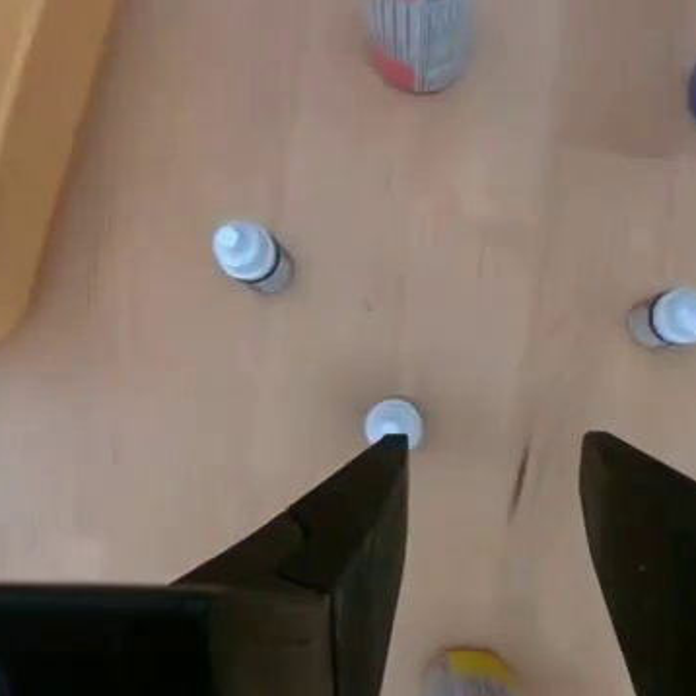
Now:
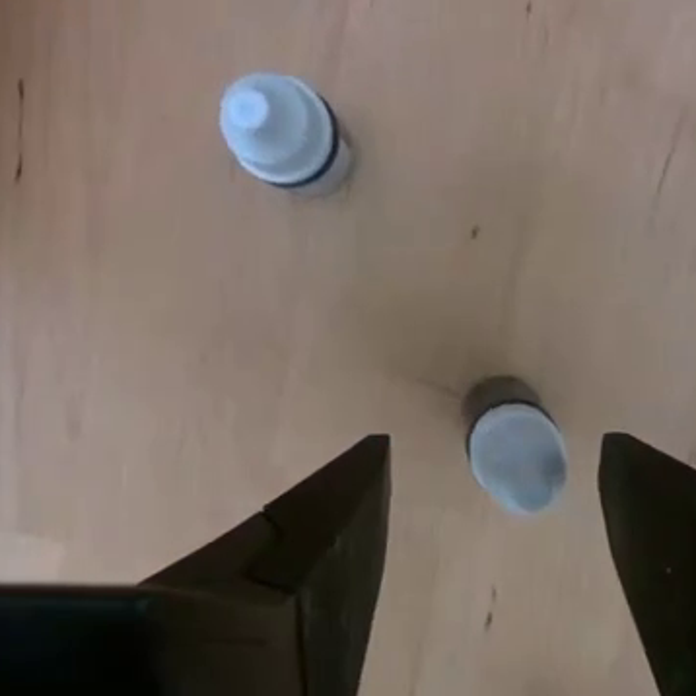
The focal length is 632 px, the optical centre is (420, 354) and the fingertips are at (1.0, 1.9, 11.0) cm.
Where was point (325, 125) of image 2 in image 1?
[270, 244]
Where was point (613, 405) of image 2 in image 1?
[467, 409]
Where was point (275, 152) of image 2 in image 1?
[242, 259]
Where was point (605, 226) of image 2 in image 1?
[448, 297]
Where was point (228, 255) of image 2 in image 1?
[218, 333]
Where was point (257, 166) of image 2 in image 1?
[232, 269]
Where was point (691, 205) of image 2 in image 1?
[498, 280]
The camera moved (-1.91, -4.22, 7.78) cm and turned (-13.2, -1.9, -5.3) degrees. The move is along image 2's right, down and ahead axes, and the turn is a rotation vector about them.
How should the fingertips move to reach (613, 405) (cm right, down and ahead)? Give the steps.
Match in image 1: (467, 409)
Lens distortion: small
Corrected for the turn = (467, 409) rotated by (13.2, 1.9, 5.3) degrees = (490, 268)
Disparity in y = 268 - 405 = -137 px
Pixels from centre = 268 - 354 = -86 px
Depth = (focal length * move down - pixels from centre * move ahead) / disparity = (632 * (-4.22) - (-86) * 7.78) / (-137) = (-2667.04 - (-669.08)) / (-137) = -1997.96 / (-137) = 14.6 cm
Right of the camera = (x - centre x) * depth / focal length = (613 - 420) * 14.6 / 632 = 4.5 cm
Down from the camera = (y - centre y) * depth / focal length = (405 - 354) * 14.6 / 632 = 1.2 cm
From the fingertips = (right, down, depth) - fingertips = (4.5, 1.2, 14.6) - (1.0, 1.9, 11.0) = (3.5, -0.7, 3.6) cm
If I closed now, would that point be between the fingertips? no
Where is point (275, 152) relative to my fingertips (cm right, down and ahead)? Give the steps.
Match in image 1: (242, 259)
Lens distortion: small
Corrected for the turn = (242, 259) rotated by (13.2, 1.9, 5.3) degrees = (270, 87)
Disparity in y = 87 - 152 = -65 px
Pixels from centre = 87 - 354 = -267 px
Depth = (focal length * move down - pixels from centre * move ahead) / disparity = (632 * (-4.22) - (-267) * 7.78) / (-65) = (-2667.04 - (-2077.26)) / (-65) = -589.78 / (-65) = 9.1 cm
Right of the camera = (x - centre x) * depth / focal length = (275 - 420) * 9.1 / 632 = -2.1 cm
Down from the camera = (y - centre y) * depth / focal length = (152 - 354) * 9.1 / 632 = -2.9 cm
From the fingertips = (right, down, depth) - fingertips = (-2.1, -2.9, 9.1) - (1.0, 1.9, 11.0) = (-3.1, -4.8, -1.9) cm
If I closed now, would that point be between the fingertips? no
